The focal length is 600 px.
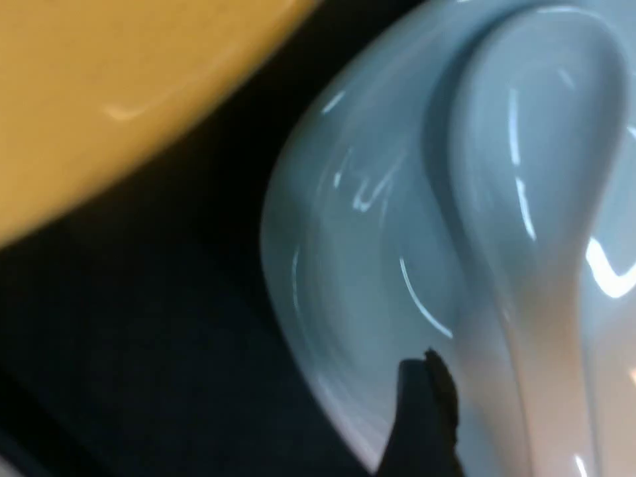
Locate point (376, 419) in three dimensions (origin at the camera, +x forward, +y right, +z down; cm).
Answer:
(17.2, 1.7, 5.2)

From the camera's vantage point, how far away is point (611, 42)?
0.452ft

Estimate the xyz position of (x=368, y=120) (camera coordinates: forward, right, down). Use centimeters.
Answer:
(14.3, 1.2, -2.8)

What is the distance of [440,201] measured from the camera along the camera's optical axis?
15.3cm

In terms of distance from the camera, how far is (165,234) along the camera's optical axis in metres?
0.152

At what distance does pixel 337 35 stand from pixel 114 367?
4.06 inches

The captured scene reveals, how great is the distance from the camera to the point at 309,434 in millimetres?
174

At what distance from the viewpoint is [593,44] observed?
0.452ft

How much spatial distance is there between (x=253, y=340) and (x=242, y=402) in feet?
0.065

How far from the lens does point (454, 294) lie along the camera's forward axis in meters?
0.164

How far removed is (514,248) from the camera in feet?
0.516

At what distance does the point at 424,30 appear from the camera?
0.138m

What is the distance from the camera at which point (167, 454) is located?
17.3 cm

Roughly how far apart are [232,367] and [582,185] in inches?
4.09

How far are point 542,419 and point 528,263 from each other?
0.051 m

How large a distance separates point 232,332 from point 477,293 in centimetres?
6.7

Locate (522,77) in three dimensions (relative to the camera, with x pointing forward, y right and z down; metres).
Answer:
(0.142, 0.048, -0.038)

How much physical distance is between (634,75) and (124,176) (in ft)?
0.405
